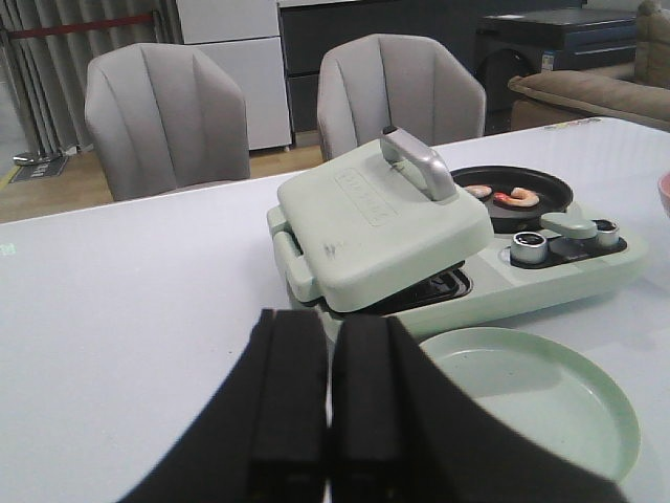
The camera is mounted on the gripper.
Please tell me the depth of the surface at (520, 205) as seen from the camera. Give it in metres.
From where the picture was taken, the surface at (520, 205) is about 0.628 m away.

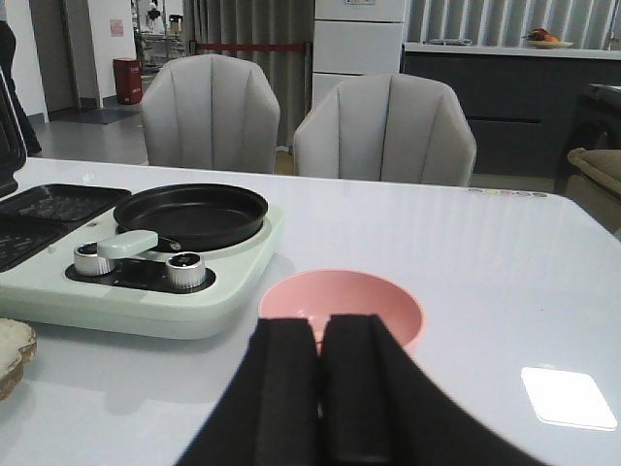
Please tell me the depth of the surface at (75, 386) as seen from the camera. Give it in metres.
From where the picture was taken, the surface at (75, 386) is about 0.375 m away.

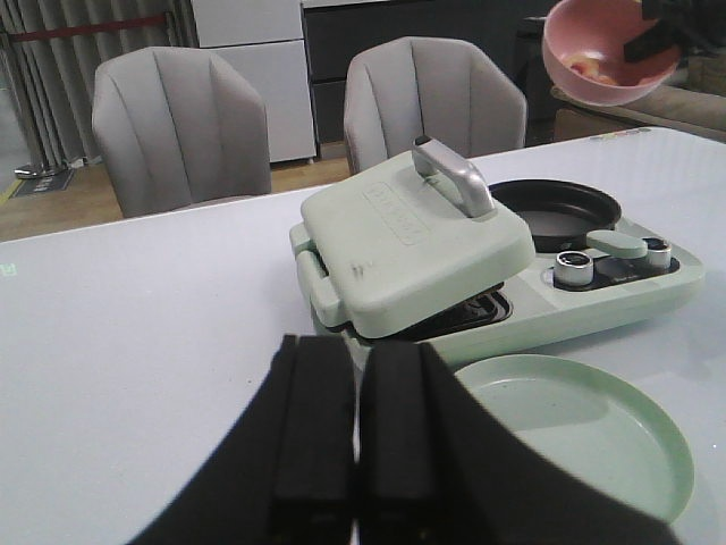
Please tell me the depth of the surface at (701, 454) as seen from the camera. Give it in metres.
From where the picture was taken, the surface at (701, 454) is about 0.404 m away.

